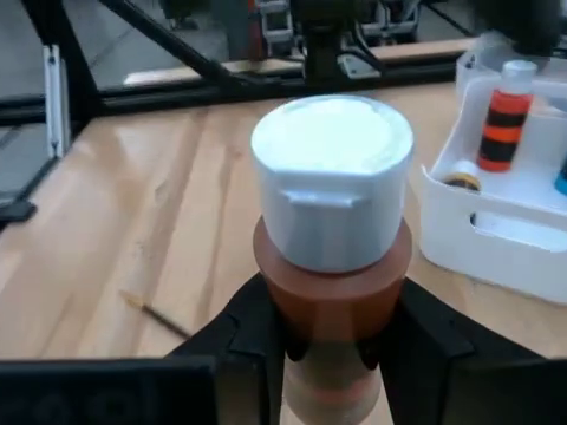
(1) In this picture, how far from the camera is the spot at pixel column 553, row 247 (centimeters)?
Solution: Roughly 29.7 centimeters.
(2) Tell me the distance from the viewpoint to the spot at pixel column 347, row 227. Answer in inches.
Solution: Roughly 2.2 inches.
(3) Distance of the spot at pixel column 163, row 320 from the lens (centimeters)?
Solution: Roughly 28.6 centimeters.
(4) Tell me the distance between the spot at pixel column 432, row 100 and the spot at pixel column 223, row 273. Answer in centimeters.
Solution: Roughly 38.2 centimeters.
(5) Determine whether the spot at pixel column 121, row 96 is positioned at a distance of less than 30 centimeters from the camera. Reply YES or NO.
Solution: NO.
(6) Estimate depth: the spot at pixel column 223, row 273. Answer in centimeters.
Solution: Roughly 31.7 centimeters.
